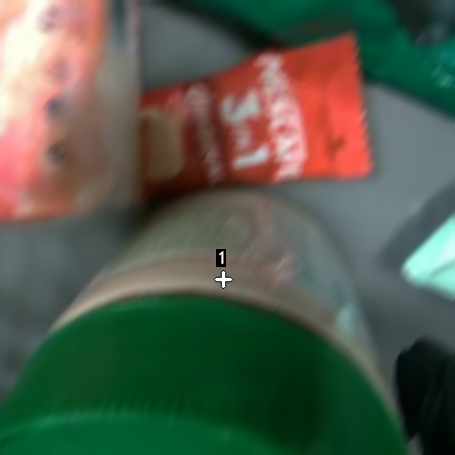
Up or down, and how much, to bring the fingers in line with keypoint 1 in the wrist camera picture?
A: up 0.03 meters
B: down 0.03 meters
A: up 0.03 meters
